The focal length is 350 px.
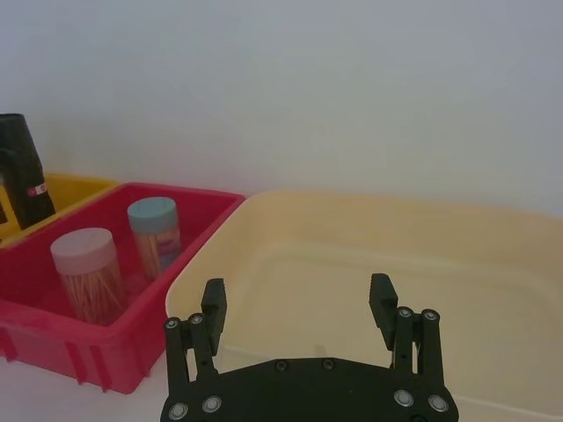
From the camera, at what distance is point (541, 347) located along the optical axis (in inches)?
10.81

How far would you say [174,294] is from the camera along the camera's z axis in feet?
0.817

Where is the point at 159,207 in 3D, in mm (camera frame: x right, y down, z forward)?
(-127, -3, 354)

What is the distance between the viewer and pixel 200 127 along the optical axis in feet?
1.394

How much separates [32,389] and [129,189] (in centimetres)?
25.4

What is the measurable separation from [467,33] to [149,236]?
0.359 metres

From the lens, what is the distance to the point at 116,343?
231mm

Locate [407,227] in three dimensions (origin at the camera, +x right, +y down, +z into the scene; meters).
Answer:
(0.136, 0.018, 0.378)

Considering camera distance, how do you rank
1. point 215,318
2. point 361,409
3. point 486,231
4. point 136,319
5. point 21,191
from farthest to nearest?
point 21,191 → point 486,231 → point 136,319 → point 215,318 → point 361,409

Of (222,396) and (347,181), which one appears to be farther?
(347,181)

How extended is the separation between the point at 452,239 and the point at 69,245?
1.223 ft

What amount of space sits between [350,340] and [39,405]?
247 mm

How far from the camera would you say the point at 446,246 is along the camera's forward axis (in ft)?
1.215

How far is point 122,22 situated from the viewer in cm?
39.5

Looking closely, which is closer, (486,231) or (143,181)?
(486,231)

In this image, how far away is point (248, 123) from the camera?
404 mm

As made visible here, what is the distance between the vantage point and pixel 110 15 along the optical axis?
0.395 m

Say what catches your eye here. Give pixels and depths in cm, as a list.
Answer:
- taller black roll (18, 158): 40.4 cm
